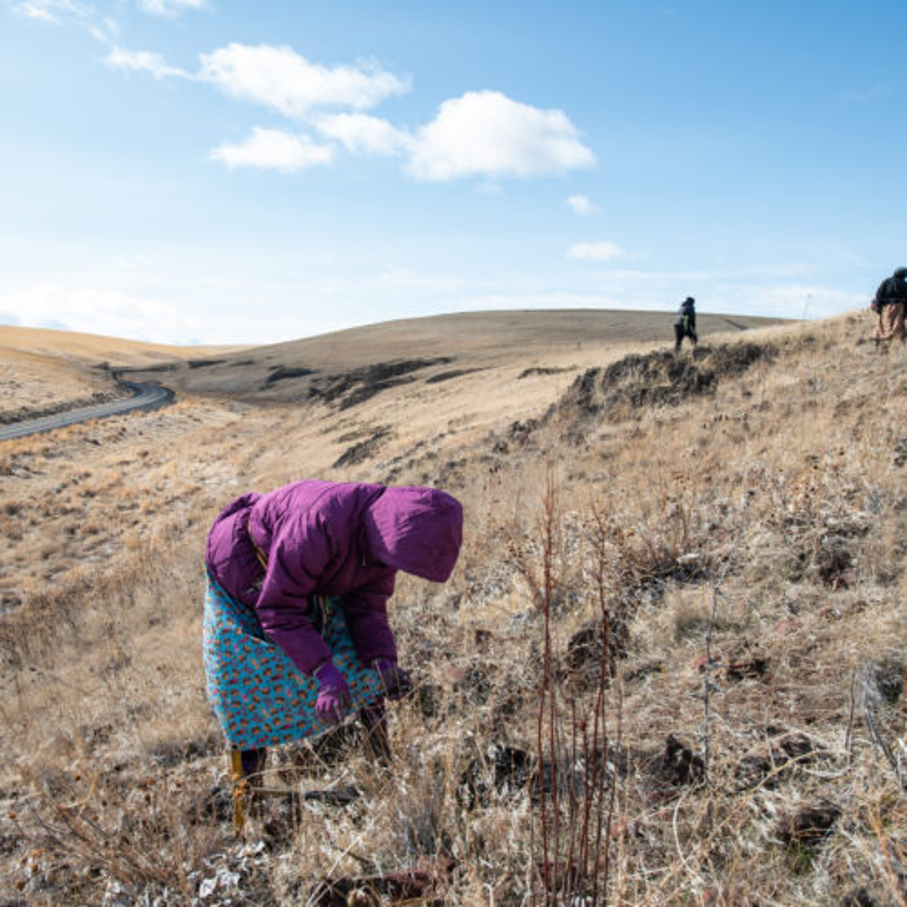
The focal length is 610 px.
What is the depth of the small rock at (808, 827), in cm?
186.5
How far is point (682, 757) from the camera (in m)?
2.18
